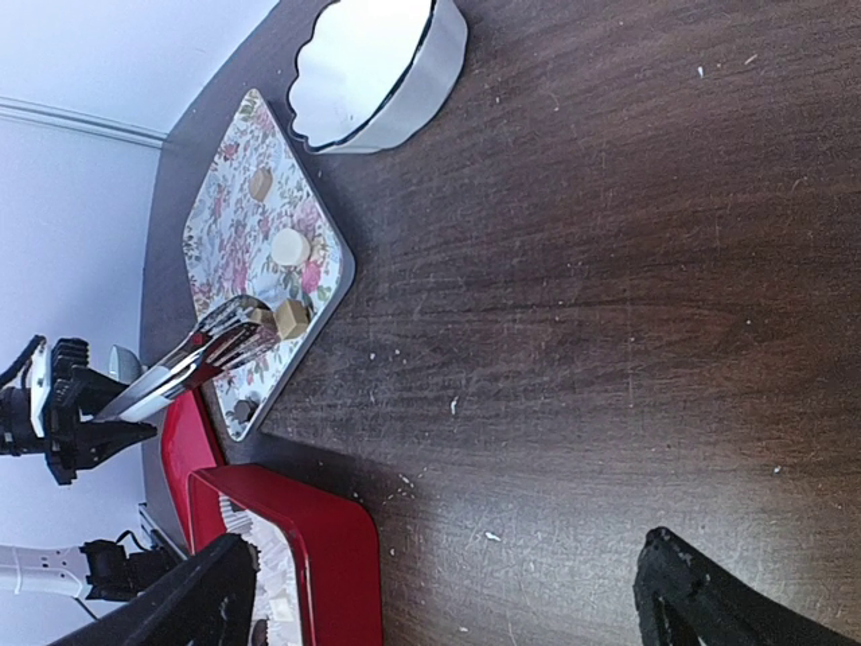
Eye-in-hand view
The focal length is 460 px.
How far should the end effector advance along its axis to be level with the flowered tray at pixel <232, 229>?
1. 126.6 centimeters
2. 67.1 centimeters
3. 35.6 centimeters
3.

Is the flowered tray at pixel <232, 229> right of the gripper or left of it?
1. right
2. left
2.

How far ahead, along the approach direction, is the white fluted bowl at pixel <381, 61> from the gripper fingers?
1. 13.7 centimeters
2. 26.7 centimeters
2.

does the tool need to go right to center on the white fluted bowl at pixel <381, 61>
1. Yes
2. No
2.

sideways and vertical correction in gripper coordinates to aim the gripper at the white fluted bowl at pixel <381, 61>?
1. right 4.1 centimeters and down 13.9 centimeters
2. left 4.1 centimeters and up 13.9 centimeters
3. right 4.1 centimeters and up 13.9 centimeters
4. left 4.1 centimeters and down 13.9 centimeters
2.

